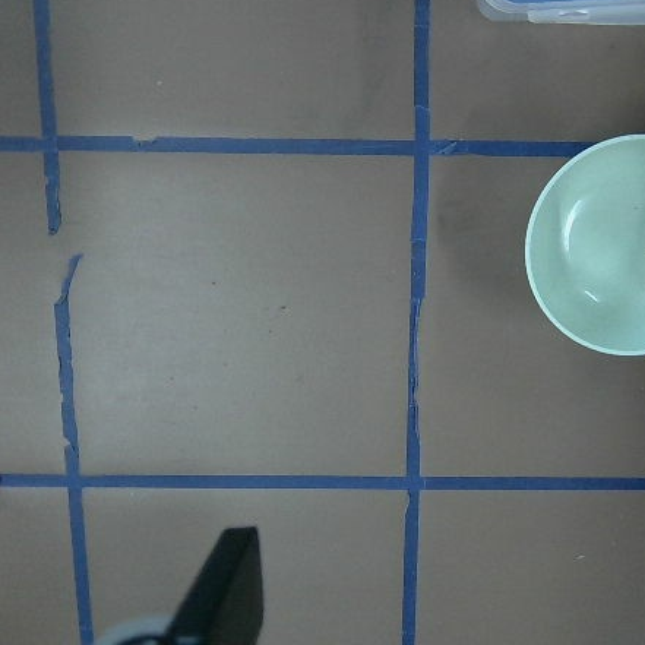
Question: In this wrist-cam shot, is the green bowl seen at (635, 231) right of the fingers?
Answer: Yes

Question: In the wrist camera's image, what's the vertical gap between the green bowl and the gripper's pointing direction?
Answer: Roughly 6.6 centimeters up.

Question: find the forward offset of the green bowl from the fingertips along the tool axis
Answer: Something like 31.2 centimeters.

